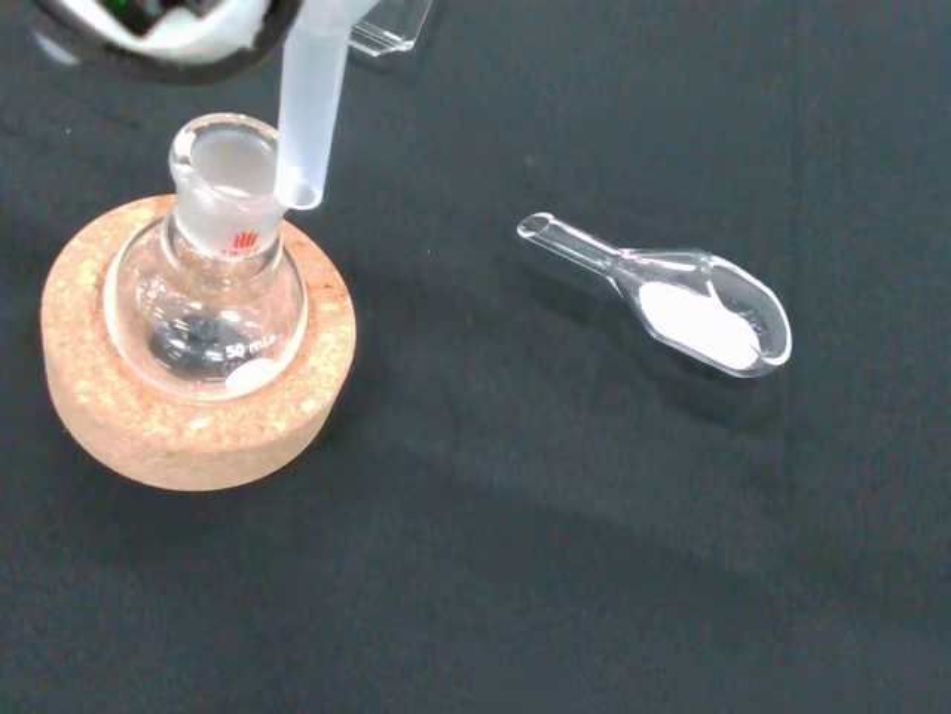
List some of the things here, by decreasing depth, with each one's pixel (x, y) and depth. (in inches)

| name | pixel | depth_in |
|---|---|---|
| white powder | [697, 322] | 12.8 |
| glass weighing funnel | [696, 302] | 12.7 |
| cork ring stand | [143, 433] | 8.6 |
| clear glass container | [207, 301] | 8.4 |

